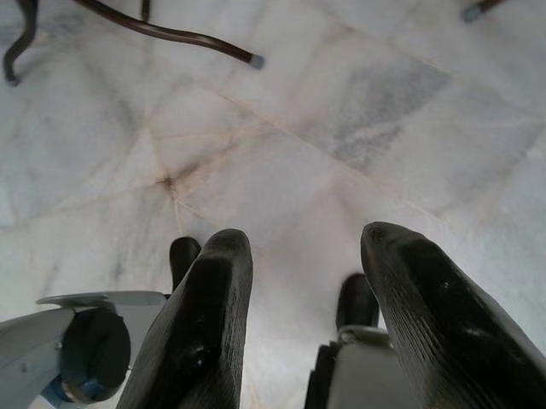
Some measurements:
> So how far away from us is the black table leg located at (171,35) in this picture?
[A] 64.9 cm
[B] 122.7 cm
A
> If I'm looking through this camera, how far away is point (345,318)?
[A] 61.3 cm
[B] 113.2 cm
A
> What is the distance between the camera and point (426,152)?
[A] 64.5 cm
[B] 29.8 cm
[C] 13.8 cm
A
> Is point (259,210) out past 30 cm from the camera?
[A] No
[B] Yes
B
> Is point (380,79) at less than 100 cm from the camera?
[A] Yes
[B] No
A
